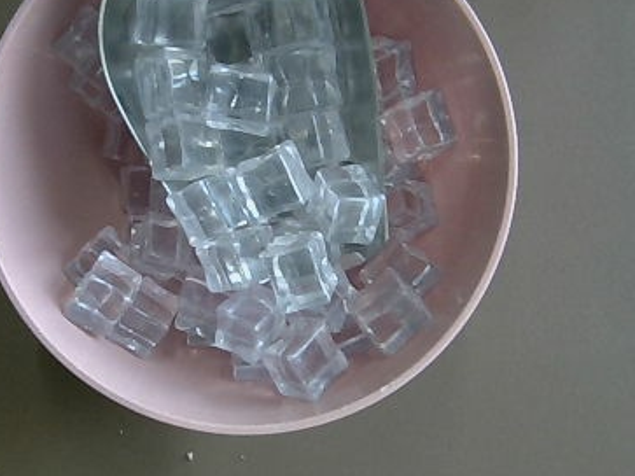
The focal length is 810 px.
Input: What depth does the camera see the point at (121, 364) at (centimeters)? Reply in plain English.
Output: Along the camera's viewing axis, the point at (121, 364) is 32 centimeters out.
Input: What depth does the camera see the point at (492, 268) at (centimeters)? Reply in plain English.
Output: Along the camera's viewing axis, the point at (492, 268) is 30 centimeters out.
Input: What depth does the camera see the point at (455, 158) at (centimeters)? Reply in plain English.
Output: Along the camera's viewing axis, the point at (455, 158) is 35 centimeters out.
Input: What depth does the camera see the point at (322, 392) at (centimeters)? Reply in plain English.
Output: Along the camera's viewing axis, the point at (322, 392) is 32 centimeters out.
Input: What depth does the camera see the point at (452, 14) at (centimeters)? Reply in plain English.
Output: Along the camera's viewing axis, the point at (452, 14) is 31 centimeters out.
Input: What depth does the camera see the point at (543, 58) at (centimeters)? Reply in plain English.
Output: Along the camera's viewing axis, the point at (543, 58) is 41 centimeters out.
